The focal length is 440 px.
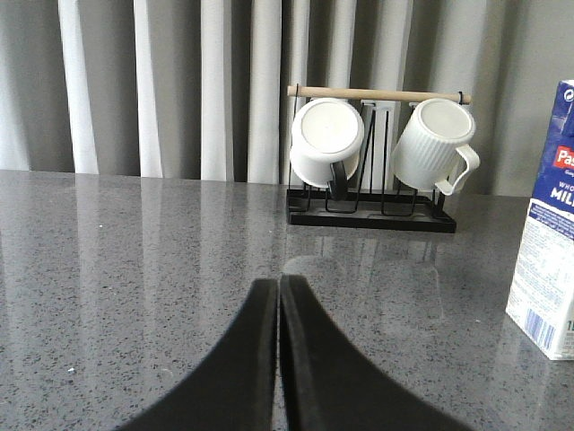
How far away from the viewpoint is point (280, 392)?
0.336 ft

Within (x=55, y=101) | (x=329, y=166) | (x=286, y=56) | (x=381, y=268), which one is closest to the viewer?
(x=381, y=268)

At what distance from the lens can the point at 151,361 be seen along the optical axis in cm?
31.2

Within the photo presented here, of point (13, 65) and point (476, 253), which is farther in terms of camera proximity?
point (13, 65)

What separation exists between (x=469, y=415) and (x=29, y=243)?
0.46m

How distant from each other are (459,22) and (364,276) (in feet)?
1.55

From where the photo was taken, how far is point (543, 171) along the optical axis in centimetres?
34.8

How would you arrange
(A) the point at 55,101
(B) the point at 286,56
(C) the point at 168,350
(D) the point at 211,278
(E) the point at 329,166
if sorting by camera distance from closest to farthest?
1. (C) the point at 168,350
2. (D) the point at 211,278
3. (E) the point at 329,166
4. (B) the point at 286,56
5. (A) the point at 55,101

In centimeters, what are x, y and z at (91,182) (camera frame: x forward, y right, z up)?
(72.1, -31.8, 2.4)

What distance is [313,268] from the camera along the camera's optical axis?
46.1 cm

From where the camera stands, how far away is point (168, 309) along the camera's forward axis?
376 mm

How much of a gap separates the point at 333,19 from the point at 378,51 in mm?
88

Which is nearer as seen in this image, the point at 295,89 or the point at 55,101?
the point at 295,89

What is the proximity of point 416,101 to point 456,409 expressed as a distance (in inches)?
16.28

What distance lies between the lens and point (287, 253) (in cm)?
49.4

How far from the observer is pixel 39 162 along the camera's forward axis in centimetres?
79.3

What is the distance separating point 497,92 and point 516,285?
0.50 meters

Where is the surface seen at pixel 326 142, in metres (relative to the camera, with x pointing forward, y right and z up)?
(0.514, 0.046, 0.064)

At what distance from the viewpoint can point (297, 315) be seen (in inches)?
3.59

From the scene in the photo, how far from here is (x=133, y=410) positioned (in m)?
0.27

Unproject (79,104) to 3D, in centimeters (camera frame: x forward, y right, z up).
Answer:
(74.4, -34.7, 15.5)

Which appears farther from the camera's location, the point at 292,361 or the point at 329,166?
the point at 329,166

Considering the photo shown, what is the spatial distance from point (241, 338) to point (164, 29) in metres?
0.72
